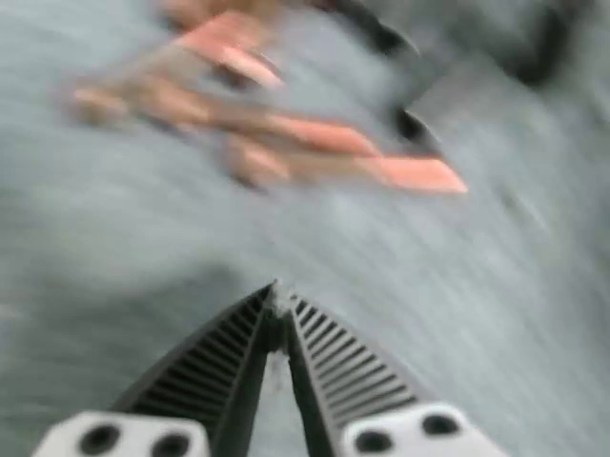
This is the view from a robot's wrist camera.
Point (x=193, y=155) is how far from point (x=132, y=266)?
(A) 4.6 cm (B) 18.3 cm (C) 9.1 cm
(A) 4.6 cm
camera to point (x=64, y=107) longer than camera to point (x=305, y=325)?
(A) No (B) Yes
(B) Yes
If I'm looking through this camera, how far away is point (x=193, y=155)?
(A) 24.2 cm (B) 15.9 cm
(B) 15.9 cm
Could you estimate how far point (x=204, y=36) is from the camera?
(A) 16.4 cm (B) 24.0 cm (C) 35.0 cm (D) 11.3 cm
(A) 16.4 cm
